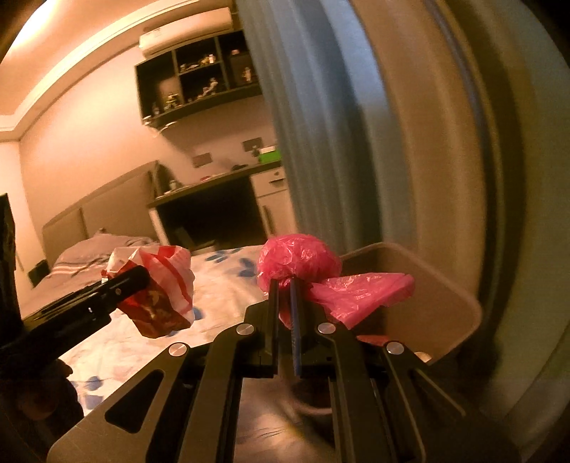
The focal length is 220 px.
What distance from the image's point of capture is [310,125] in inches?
25.21

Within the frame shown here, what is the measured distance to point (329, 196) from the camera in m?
0.703

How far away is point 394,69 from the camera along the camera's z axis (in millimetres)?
256

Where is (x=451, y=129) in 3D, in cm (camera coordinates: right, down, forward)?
(21.5, -13.4, 19.8)

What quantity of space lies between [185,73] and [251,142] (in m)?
0.840

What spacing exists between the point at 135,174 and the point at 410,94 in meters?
1.966

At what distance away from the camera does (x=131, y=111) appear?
4.660ft

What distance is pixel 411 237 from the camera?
1.437 ft

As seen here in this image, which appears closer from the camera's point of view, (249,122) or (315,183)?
(315,183)

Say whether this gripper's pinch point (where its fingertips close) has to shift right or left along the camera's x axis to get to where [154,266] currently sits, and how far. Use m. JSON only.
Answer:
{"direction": "left", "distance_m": 0.106}

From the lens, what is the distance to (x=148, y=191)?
1.484m

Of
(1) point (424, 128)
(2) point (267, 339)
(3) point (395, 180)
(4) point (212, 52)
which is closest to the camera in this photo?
(2) point (267, 339)

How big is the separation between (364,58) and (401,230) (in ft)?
1.310

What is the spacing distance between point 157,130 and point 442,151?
1954mm

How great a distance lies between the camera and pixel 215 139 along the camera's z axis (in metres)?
1.701

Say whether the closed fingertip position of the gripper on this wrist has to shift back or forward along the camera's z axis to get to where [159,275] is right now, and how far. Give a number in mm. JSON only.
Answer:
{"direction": "forward", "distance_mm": 24}

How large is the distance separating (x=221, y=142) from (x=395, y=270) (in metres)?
1.782

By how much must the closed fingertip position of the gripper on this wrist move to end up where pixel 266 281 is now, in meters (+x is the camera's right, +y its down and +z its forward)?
(-0.012, -0.008, 0.001)

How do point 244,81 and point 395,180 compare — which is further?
point 244,81

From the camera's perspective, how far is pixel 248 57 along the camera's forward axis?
1.319 m

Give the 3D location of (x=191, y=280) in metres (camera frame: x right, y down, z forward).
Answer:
(-0.082, 0.042, 0.180)

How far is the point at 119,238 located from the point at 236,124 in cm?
134.6

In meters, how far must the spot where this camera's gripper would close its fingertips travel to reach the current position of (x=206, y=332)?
0.195

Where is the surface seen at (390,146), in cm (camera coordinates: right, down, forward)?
(22.8, -18.6, 40.9)

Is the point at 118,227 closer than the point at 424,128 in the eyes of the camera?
No

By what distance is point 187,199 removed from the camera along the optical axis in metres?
1.570

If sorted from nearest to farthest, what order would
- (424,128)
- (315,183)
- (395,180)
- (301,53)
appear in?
(424,128) → (395,180) → (301,53) → (315,183)
